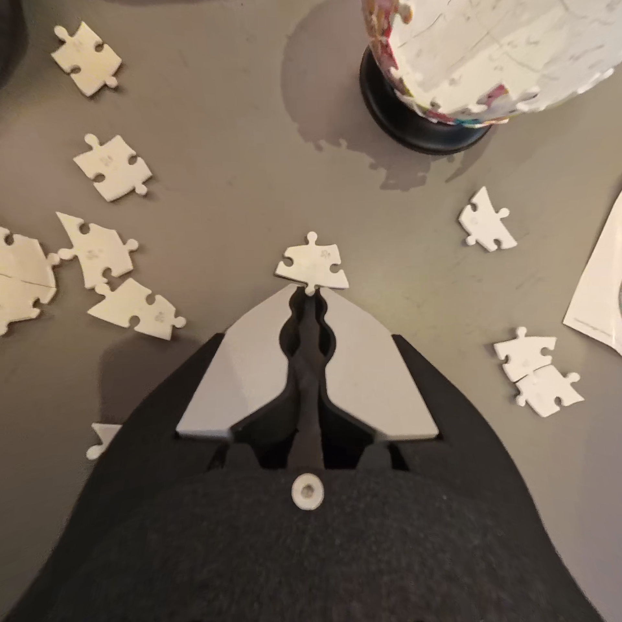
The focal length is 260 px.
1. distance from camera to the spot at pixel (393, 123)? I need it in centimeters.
15.3 centimetres
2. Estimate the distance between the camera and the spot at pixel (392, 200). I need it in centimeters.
15.6 centimetres
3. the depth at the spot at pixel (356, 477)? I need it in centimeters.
5.1 centimetres
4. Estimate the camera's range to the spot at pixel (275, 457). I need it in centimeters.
13.6 centimetres
